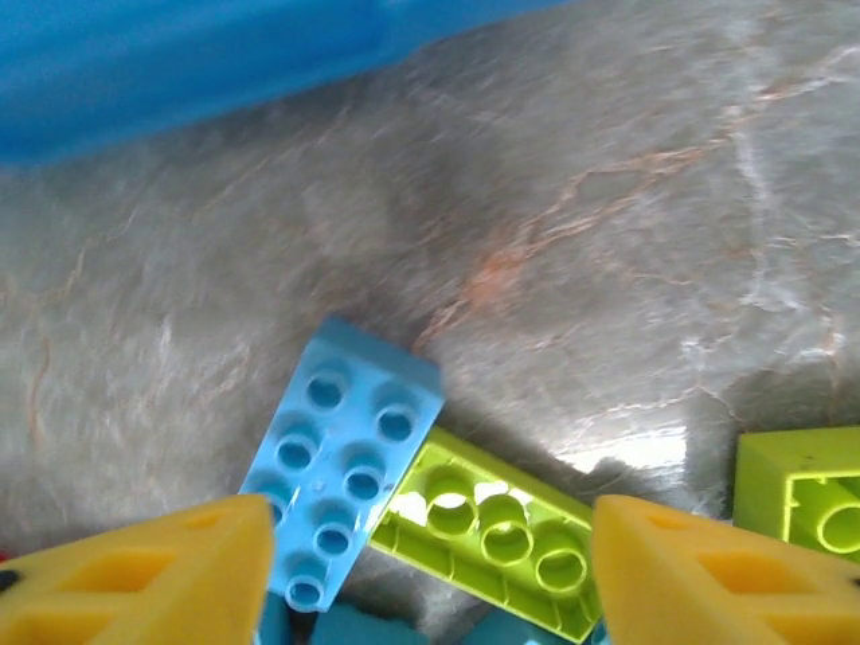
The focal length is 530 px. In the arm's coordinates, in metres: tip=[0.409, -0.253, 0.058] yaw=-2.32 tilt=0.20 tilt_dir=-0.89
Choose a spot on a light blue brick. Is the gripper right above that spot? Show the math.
Light blue brick: pixel (344, 457)
Where the gripper would land: (427, 444)
Offset right in the picture ≈ -0.018 m
Offset up in the picture ≈ 0.001 m
Picture right, in the arm's axes = (cos(yaw), sin(yaw)) = (cos(-2.32), sin(-2.32)) = (-0.681, -0.732)
Picture up, in the arm's axes = (-sin(yaw), cos(yaw)) = (0.732, -0.681)
Move = offset right × picture right + offset up × picture up = -0.018 × (-0.681, -0.732) + 0.001 × (0.732, -0.681) = (0.013, 0.012) m
Target = tip + move = (0.409, -0.253) + (0.013, 0.012) = (0.422, -0.241) m
Length of the move = √(0.013² + 0.012²) = 0.018 m
Lined up (within 0.02 m)? 0.018 < 0.02, so yes
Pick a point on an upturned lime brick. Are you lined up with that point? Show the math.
Upturned lime brick: pixel (497, 531)
Where the gripper would land: (427, 444)
Offset right in the picture ≈ 0.017 m
Offset up in the picture ≈ -0.028 m
Picture right, in the arm's axes = (cos(yaw), sin(yaw)) = (cos(-2.32), sin(-2.32)) = (-0.681, -0.732)
Picture up, in the arm's axes = (-sin(yaw), cos(yaw)) = (0.732, -0.681)
Move = offset right × picture right + offset up × picture up = 0.017 × (-0.681, -0.732) + (-0.028) × (0.732, -0.681) = (-0.032, 0.007) m
Target = tip + move = (0.409, -0.253) + (-0.032, 0.007) = (0.377, -0.246) m
Length of the move = √((-0.032)² + 0.007²) = 0.033 m
Lined up (within 0.02 m)? 0.033 ≥ 0.02, so no
